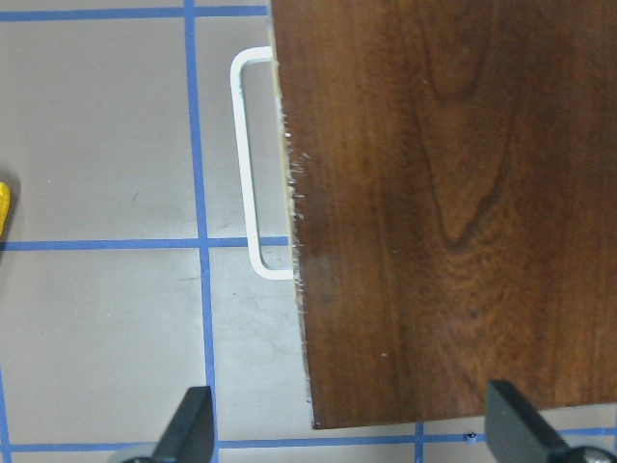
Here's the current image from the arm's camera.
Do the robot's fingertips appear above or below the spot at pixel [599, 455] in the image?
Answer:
Above.
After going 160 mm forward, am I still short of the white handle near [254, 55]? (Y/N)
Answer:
Y.
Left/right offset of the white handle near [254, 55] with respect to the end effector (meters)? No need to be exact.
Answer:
left by 0.07
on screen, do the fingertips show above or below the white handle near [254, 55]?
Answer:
Below.
